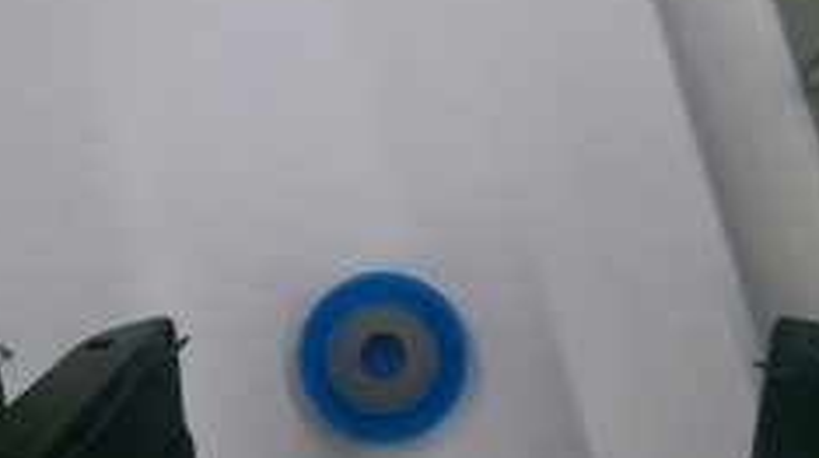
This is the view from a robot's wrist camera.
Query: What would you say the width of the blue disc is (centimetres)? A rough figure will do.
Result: 3
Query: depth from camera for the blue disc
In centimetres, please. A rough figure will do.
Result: 13
